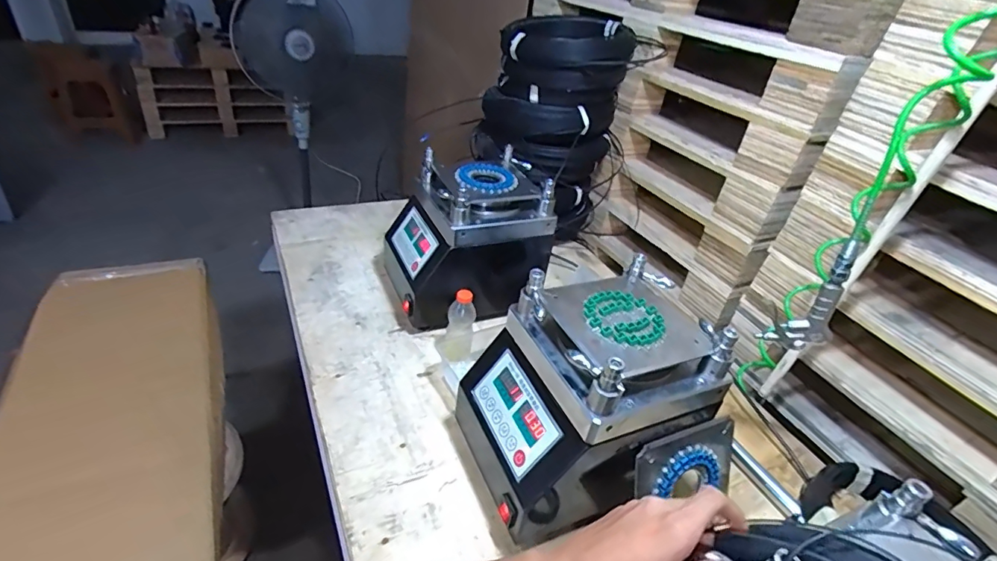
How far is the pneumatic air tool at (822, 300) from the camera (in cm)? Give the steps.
Edges: (860, 240), (764, 341)
True size across the line of sight: about 19.4 cm
Size in the image = sqrt((860 - 764)^2 + (341 - 240)^2) = 139 px
Focal length: about 490 px
Depth = focal length * true size / size in the image = 490 * 19.4 / 139 = 68.4 cm
